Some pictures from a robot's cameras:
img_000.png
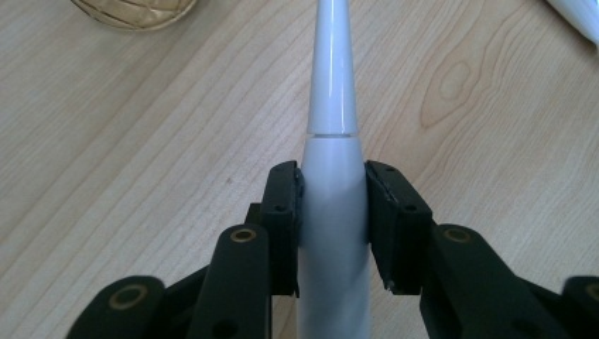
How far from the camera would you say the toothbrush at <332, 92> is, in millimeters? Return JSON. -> {"answer_mm": 89}
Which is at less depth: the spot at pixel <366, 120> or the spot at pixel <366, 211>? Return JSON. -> {"answer": "spot at pixel <366, 211>"}
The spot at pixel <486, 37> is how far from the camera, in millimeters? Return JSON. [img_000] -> {"answer_mm": 166}
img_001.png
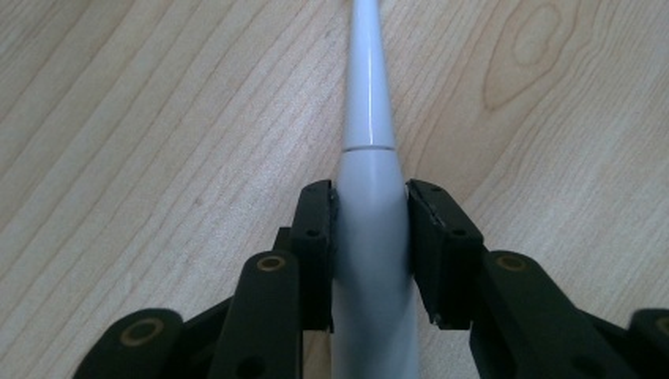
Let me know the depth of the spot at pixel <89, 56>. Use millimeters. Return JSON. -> {"answer_mm": 111}
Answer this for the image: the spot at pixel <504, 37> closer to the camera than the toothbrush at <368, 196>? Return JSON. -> {"answer": false}
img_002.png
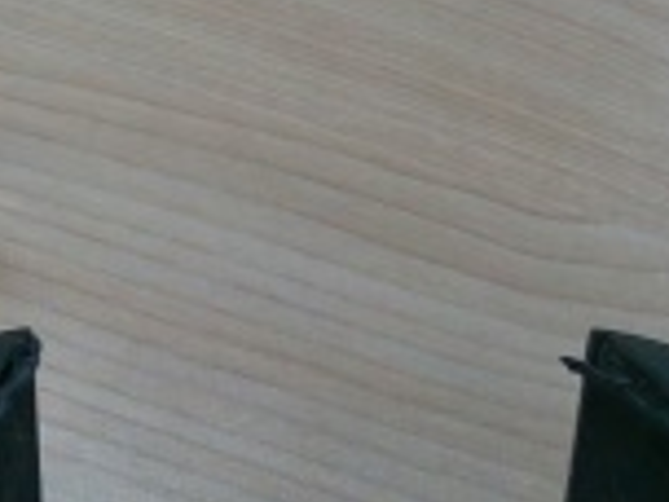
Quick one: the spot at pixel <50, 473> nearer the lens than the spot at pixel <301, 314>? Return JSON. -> {"answer": true}
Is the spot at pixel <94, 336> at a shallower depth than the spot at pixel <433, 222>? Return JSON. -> {"answer": true}
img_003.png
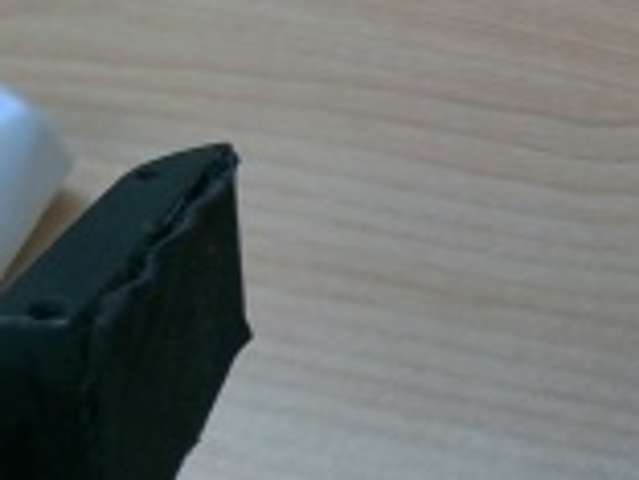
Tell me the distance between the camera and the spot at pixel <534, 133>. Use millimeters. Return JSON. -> {"answer_mm": 191}
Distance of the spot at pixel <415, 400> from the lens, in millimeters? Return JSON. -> {"answer_mm": 163}
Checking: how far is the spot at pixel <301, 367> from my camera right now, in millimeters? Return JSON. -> {"answer_mm": 170}
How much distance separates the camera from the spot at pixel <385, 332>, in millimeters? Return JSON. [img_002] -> {"answer_mm": 166}
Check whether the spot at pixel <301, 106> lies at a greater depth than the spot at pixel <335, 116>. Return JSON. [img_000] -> {"answer": true}
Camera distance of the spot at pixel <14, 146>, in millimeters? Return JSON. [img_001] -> {"answer_mm": 109}
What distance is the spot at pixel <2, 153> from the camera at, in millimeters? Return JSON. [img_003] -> {"answer_mm": 171}
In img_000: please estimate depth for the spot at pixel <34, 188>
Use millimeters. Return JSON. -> {"answer_mm": 144}
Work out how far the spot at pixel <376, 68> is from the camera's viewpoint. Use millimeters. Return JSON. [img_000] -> {"answer_mm": 160}
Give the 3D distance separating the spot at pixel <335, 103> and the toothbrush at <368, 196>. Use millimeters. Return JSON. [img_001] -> {"answer_mm": 42}
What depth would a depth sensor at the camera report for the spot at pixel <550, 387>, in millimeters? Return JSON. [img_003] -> {"answer_mm": 159}
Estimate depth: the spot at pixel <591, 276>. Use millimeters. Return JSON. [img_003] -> {"answer_mm": 169}
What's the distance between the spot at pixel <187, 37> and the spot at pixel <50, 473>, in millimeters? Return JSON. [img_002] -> {"answer_mm": 103}
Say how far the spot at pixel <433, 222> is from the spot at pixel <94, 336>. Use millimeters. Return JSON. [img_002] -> {"answer_mm": 66}
